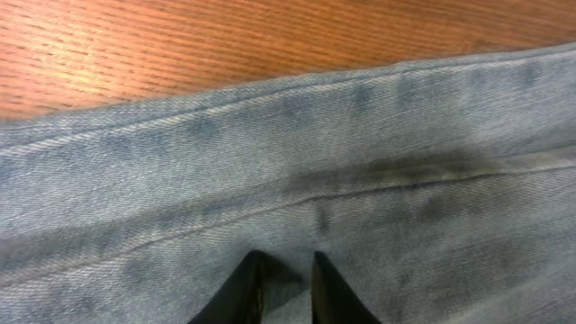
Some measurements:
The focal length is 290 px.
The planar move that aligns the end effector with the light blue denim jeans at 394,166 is 0.038m right and 0.025m up.
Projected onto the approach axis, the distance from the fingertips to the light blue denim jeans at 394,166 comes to 0.021m.
